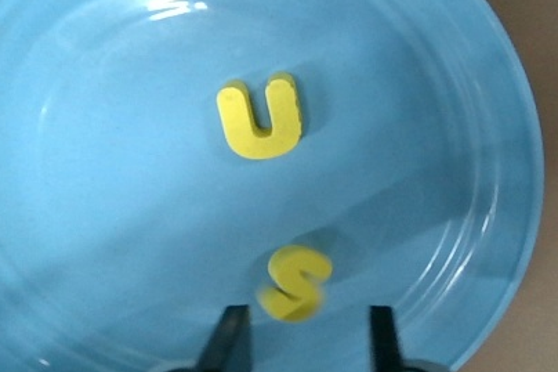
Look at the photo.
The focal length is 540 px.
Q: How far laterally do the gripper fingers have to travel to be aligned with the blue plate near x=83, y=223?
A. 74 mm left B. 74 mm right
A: A
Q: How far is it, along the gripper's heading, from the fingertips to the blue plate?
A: 13 mm
